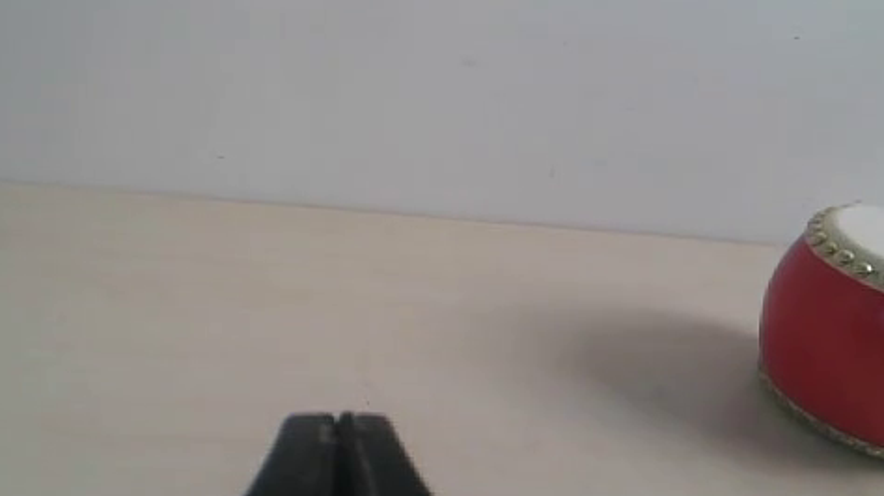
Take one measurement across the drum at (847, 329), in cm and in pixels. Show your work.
Real size ≈ 13.1 cm
Edge pixels: (847, 206), (847, 442)
Size in the image = 442 - 206 = 236 px
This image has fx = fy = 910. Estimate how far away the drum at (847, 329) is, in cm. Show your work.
Distance from the camera = focal length × real size / size in the image = 910 × 13.1 / 236 = 50.5 cm
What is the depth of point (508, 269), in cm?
64.8
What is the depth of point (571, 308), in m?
0.60
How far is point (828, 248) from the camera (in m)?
0.49
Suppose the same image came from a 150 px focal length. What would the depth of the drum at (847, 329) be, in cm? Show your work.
Distance from the camera = focal length × real size / size in the image = 150 × 13.1 / 236 = 8.3 cm
